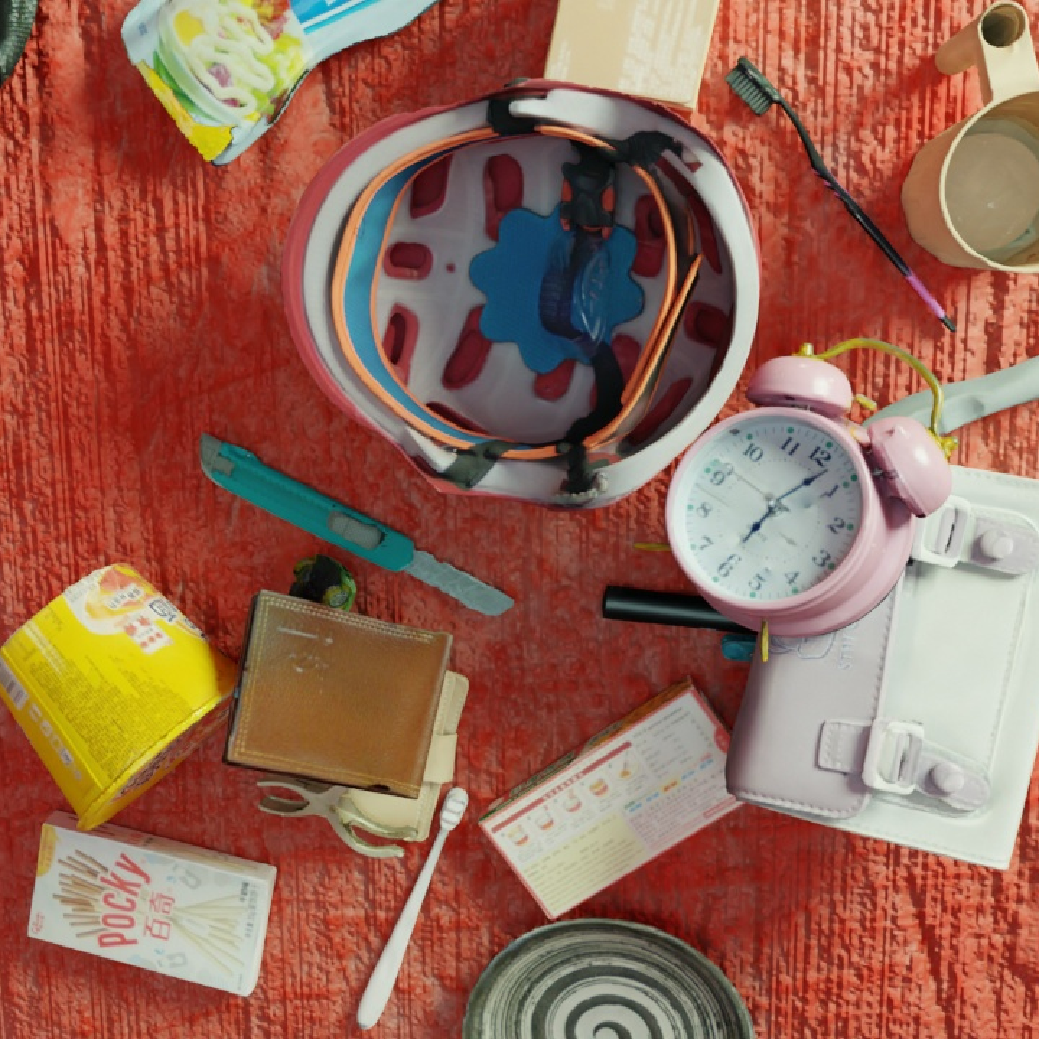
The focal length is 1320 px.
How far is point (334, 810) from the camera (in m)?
0.786
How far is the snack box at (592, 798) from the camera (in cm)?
79.5
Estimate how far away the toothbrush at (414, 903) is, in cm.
84.1
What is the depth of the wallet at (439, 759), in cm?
82.0
